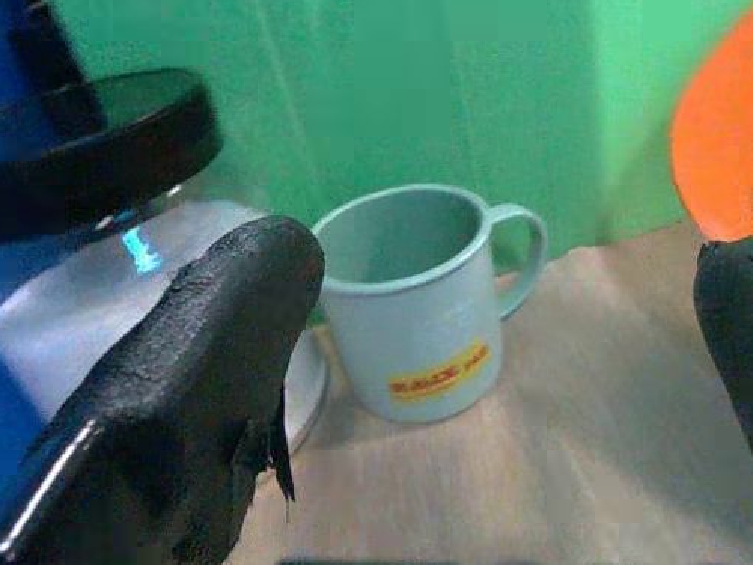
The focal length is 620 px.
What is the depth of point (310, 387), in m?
0.28
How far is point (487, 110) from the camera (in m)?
0.32
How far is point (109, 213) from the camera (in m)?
0.19
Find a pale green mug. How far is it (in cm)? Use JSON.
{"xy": [422, 302], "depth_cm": 24.2}
